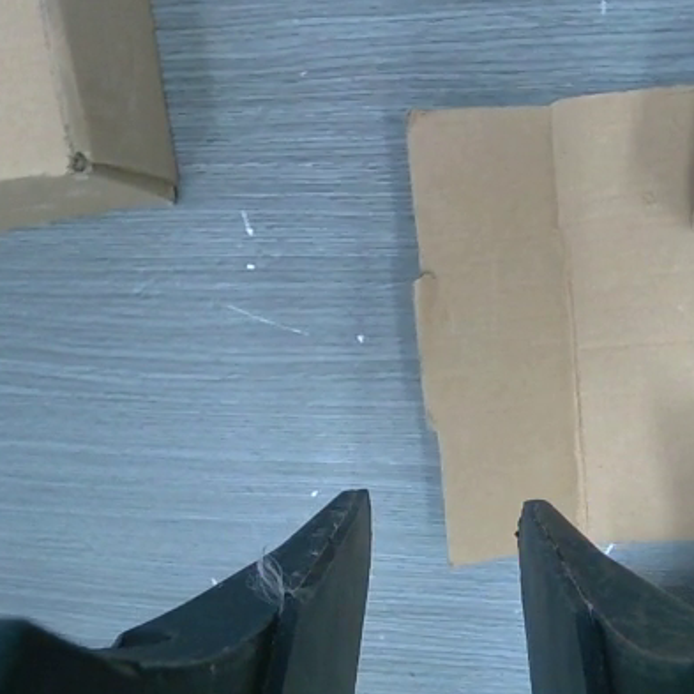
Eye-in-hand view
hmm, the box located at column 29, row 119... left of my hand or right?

Hmm, left.

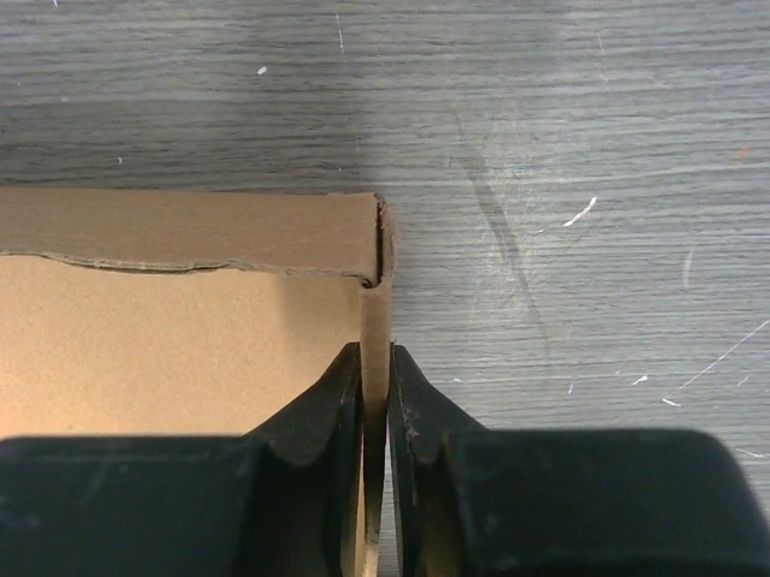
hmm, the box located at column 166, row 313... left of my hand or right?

Hmm, left.

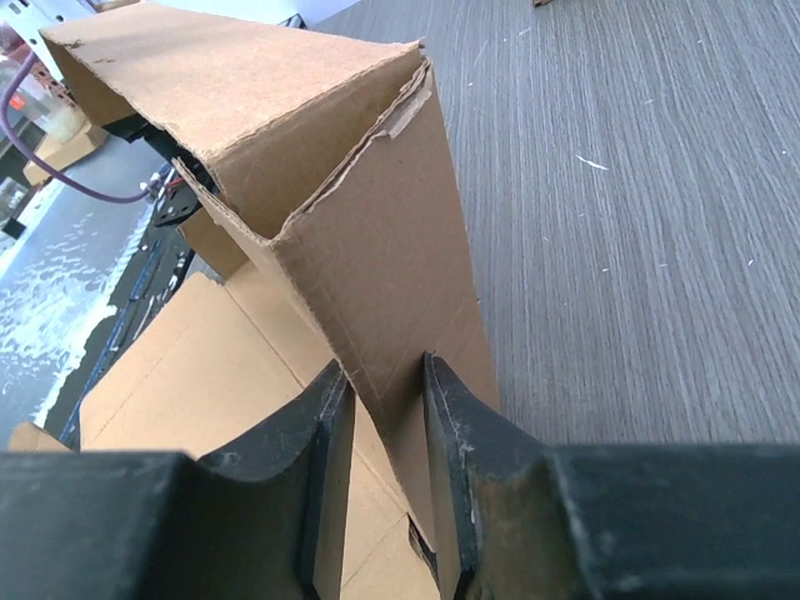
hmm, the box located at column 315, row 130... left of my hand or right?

Hmm, left.

